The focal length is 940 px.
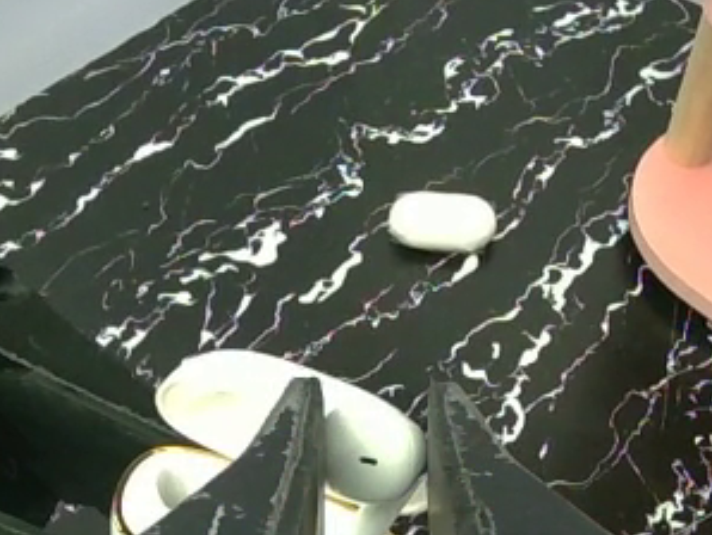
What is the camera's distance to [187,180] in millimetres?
646

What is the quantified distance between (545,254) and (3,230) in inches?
13.93

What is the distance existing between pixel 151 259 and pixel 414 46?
273 mm

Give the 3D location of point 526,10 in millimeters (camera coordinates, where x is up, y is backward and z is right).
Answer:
(207, -754, 138)

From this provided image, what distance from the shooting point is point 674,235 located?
1.839ft

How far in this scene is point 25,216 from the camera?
630 millimetres

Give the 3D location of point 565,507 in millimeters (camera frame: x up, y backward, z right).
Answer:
(-24, -93, 21)

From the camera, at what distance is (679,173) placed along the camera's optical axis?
59.3cm

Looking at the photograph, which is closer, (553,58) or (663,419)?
(663,419)

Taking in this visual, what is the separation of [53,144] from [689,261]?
1.439 ft

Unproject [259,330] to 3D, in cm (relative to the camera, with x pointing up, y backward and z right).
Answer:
(-3.8, -56.3, -5.7)

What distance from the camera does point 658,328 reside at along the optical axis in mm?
553

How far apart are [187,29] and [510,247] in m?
0.33

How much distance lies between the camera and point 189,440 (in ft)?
0.58

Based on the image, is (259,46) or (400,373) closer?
(400,373)

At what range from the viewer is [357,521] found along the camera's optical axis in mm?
156

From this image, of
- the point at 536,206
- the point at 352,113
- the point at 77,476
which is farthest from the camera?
the point at 352,113

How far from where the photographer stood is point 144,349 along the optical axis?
558mm

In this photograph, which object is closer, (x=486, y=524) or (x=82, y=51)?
(x=486, y=524)

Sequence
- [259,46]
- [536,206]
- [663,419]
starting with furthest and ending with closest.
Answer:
1. [259,46]
2. [536,206]
3. [663,419]

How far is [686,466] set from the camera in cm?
49.5

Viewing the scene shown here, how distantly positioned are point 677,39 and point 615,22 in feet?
0.17

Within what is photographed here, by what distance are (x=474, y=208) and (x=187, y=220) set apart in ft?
0.62
